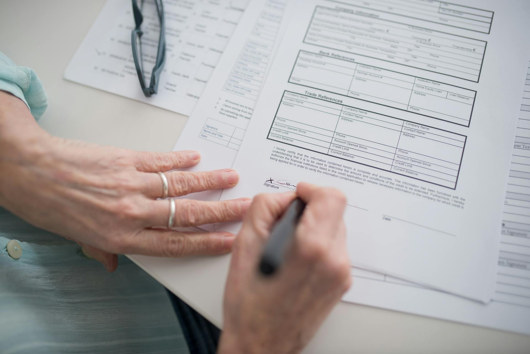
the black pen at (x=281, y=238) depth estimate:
24cm.
